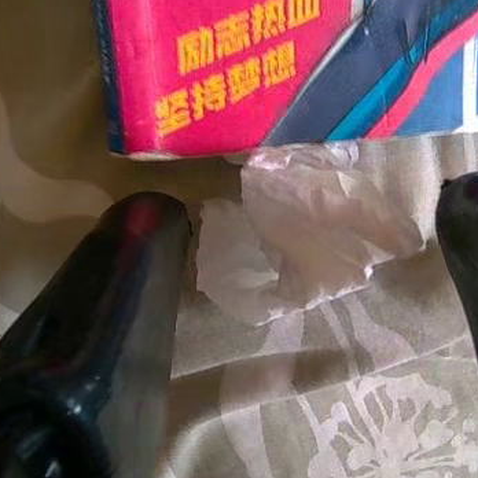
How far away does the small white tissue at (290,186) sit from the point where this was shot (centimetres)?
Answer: The small white tissue at (290,186) sits about 10.4 centimetres away.
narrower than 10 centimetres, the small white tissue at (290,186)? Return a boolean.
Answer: True
